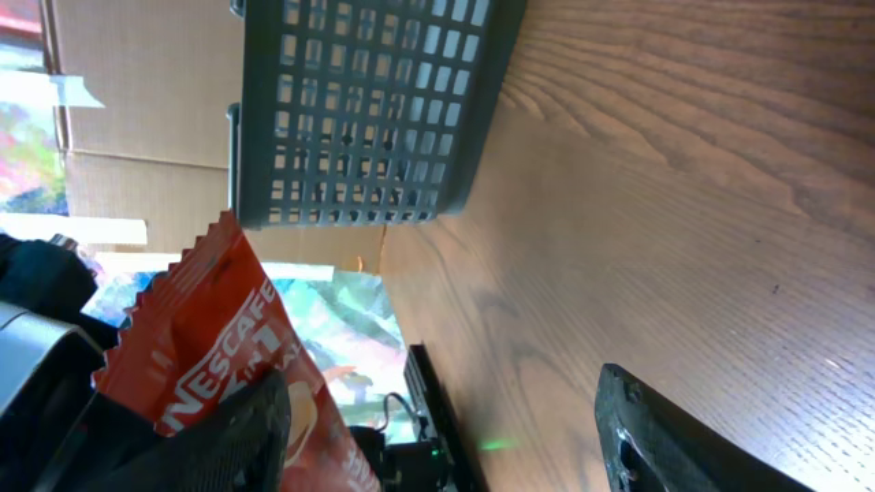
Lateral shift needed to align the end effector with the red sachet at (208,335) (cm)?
left: 4.5
